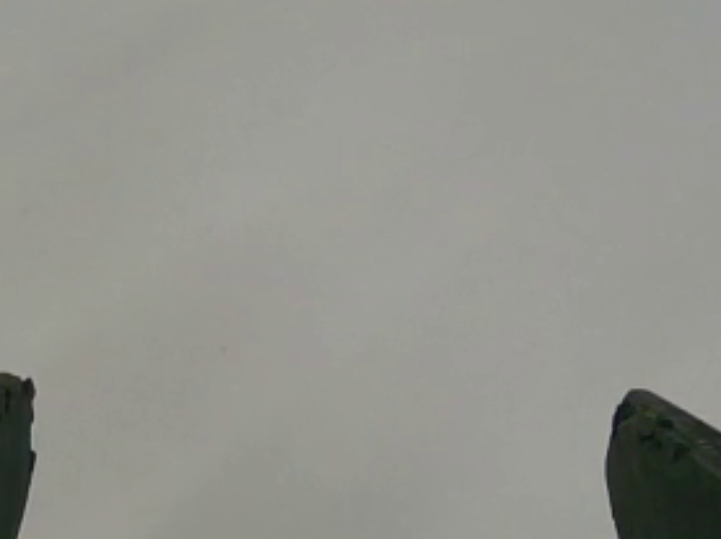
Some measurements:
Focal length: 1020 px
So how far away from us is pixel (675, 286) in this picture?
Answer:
514 mm
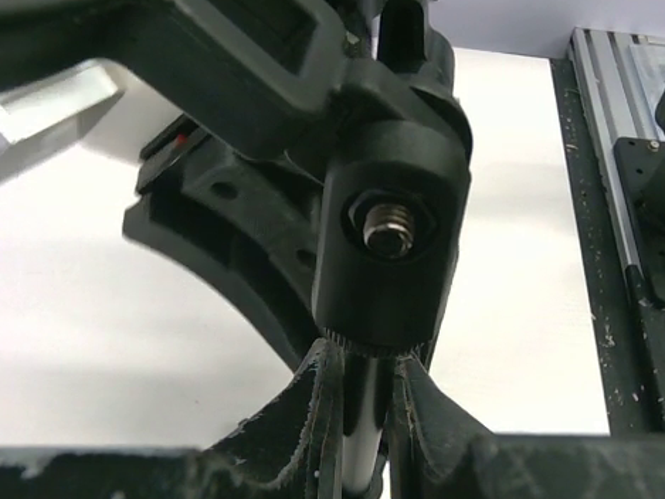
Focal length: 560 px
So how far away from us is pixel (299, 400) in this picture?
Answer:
100 mm
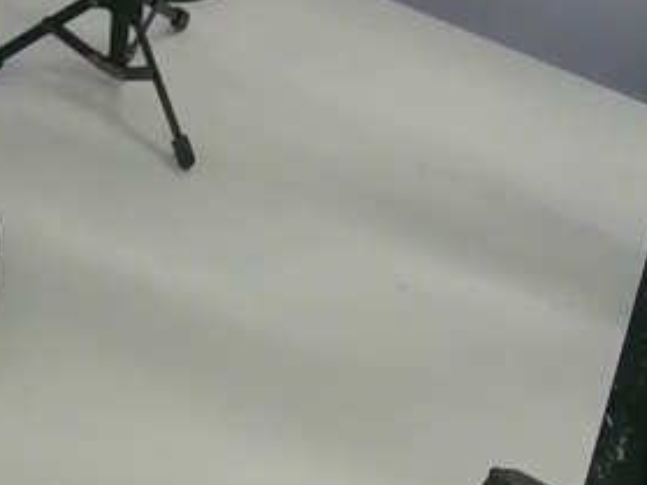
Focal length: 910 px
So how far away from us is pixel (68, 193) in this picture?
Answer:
596 mm
